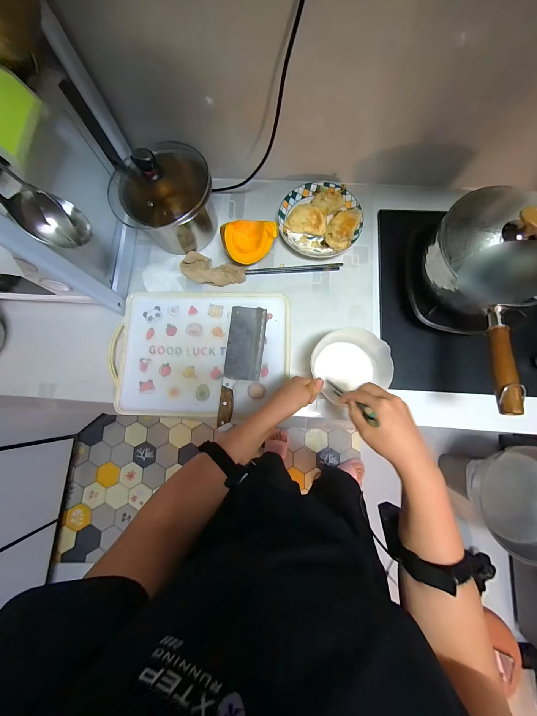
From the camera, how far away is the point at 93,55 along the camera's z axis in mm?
448

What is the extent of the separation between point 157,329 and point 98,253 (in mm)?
206

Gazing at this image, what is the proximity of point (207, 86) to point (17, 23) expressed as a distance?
1.298 feet

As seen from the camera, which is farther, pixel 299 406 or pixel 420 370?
pixel 420 370

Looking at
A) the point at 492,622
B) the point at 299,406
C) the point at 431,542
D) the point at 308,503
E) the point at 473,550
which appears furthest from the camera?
the point at 473,550

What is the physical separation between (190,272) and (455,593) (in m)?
0.681

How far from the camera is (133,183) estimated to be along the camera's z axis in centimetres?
54.0

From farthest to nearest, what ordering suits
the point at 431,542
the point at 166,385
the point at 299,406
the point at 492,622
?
the point at 492,622
the point at 166,385
the point at 299,406
the point at 431,542

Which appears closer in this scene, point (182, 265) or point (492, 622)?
point (182, 265)

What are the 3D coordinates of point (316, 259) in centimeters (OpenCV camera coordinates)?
(11.7, -23.8, 60.6)

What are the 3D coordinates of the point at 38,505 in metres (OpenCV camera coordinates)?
(-0.952, 0.609, 1.041)

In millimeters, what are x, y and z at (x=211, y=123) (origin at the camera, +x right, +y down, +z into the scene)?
(-146, -604, 649)

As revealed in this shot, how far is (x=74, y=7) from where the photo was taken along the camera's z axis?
1.321ft

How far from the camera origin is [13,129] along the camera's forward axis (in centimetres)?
32.5

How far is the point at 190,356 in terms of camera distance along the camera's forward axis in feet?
1.859

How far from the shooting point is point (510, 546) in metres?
0.892

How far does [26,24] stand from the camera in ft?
1.093

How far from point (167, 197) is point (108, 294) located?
0.252 m

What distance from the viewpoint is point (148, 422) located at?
4.132ft

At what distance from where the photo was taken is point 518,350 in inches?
22.07

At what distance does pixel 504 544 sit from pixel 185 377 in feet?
4.082

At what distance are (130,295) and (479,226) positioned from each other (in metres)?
0.714

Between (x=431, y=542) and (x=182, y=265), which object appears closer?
(x=431, y=542)
